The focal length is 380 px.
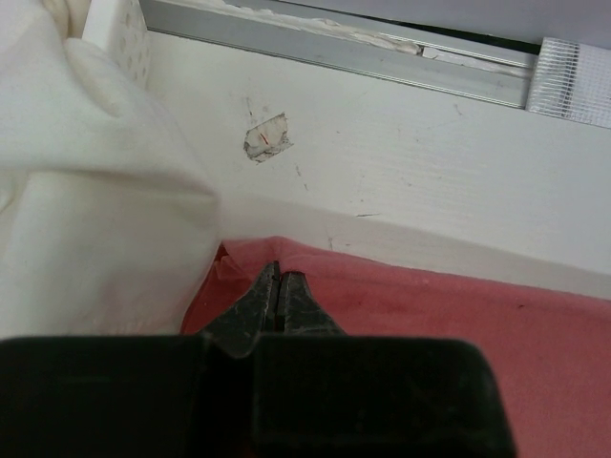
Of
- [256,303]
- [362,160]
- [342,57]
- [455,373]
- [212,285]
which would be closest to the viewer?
[455,373]

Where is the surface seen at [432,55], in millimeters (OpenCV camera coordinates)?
(90, -118, 248)

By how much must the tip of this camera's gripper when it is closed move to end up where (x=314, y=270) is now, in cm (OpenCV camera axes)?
(1.4, 0.3, 4.3)

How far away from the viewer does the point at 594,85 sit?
0.769ft

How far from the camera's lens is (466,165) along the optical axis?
21.4cm

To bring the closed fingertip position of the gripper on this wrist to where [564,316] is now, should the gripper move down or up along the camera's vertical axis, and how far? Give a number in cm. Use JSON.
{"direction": "down", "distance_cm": 2.8}

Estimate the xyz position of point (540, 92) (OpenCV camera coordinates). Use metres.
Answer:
(0.155, -0.090, 0.236)

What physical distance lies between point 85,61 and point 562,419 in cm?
26.4

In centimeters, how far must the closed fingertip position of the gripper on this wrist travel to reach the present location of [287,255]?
4.6

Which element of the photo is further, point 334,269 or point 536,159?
point 536,159

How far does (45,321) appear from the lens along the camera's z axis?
112 mm

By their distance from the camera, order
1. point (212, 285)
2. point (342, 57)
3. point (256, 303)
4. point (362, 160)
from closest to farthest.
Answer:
1. point (256, 303)
2. point (212, 285)
3. point (362, 160)
4. point (342, 57)

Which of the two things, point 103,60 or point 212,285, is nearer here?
point 103,60

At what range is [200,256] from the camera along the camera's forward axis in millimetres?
154

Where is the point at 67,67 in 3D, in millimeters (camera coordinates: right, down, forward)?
(-67, -48, 107)

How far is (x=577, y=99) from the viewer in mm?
234

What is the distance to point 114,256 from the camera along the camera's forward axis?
126mm

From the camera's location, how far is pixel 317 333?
82mm

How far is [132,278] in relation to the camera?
13.4 centimetres

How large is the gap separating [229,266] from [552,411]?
0.183 metres

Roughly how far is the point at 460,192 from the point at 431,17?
0.397ft

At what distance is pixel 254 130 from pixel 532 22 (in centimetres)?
18.5

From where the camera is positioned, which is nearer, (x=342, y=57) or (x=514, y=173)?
(x=514, y=173)

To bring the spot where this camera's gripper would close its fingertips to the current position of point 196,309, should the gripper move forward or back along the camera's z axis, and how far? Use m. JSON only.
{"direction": "forward", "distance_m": 0.035}

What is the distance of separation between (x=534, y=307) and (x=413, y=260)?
0.068 m

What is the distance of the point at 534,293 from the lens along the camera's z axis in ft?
0.655

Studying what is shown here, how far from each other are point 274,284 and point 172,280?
0.169ft
